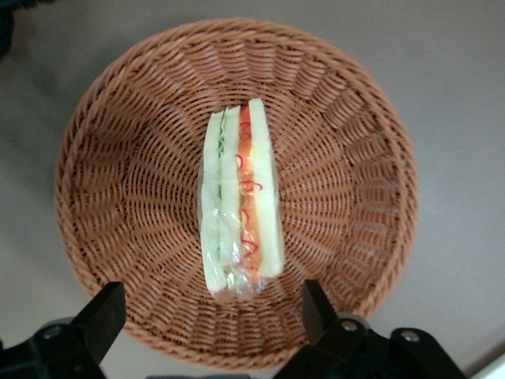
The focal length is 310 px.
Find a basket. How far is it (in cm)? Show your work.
Position in the image: (95, 141)
Endpoints: (77, 278), (389, 104)
Span in the image = √((389 - 77)² + (278 - 104)²) = 357 px
Actual span ≈ 29.2 cm
Depth = focal length × actual span / span in the image = 310 × 29.2 / 357 = 25.4 cm
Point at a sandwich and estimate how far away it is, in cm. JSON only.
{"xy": [241, 201], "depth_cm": 20.1}
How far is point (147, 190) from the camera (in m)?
0.29
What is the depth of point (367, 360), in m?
0.10
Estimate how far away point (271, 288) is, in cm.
30.5
